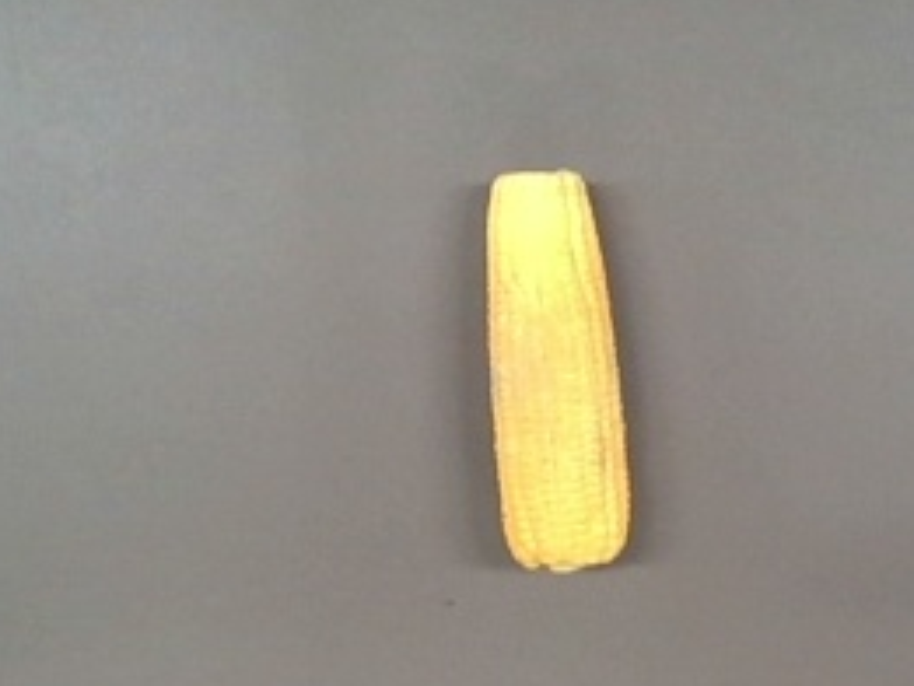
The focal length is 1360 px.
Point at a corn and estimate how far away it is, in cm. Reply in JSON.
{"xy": [551, 351], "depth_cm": 51.2}
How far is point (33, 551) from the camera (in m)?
0.568
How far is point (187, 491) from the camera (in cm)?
56.4
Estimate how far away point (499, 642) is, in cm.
57.9
